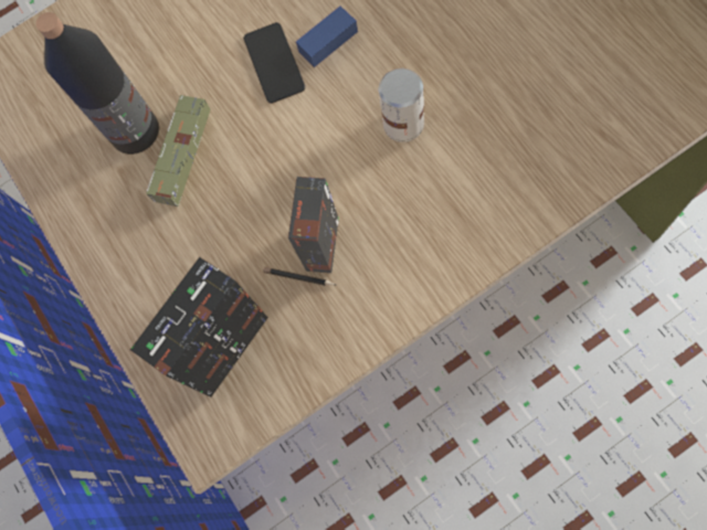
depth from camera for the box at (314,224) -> 104.4 cm.
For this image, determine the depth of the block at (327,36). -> 127.6 cm.
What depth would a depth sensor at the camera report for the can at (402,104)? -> 112.7 cm.
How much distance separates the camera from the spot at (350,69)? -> 129.2 cm.
